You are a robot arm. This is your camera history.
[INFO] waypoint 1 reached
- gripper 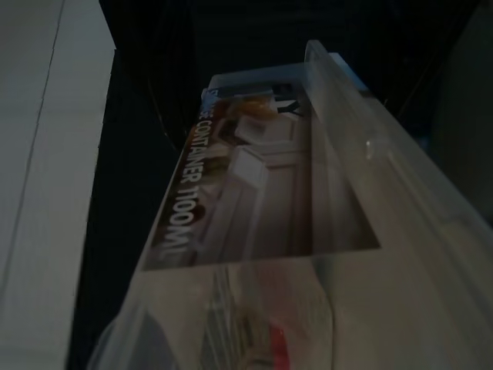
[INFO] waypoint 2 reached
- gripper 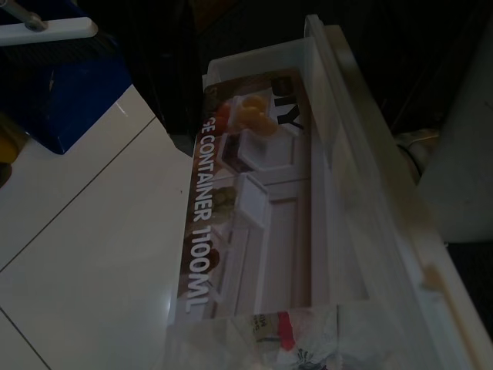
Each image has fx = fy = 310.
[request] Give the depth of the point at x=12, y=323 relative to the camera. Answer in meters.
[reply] 0.391 m
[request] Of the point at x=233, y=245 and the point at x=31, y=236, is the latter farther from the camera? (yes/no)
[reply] yes
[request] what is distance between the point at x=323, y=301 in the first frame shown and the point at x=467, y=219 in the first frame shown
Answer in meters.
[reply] 0.036 m
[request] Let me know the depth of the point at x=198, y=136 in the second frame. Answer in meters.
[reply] 0.094 m
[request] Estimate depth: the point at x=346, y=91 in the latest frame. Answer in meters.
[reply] 0.078 m
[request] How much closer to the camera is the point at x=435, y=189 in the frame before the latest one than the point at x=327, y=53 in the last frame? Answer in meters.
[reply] 0.023 m
